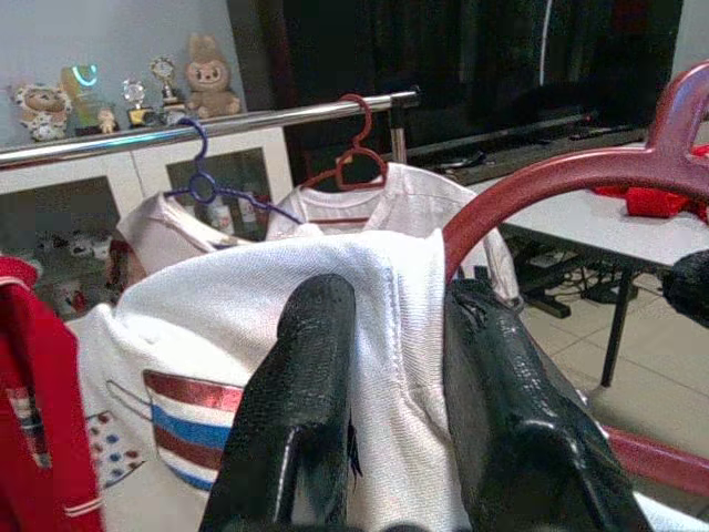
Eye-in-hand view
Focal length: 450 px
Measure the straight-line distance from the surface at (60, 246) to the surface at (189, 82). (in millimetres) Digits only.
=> 559
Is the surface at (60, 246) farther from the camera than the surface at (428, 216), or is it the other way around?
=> surface at (60, 246)
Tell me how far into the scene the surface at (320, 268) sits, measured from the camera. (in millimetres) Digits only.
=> 104
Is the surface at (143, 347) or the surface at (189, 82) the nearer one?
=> surface at (143, 347)
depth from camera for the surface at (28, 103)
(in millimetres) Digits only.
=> 1083
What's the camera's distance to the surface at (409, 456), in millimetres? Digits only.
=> 90
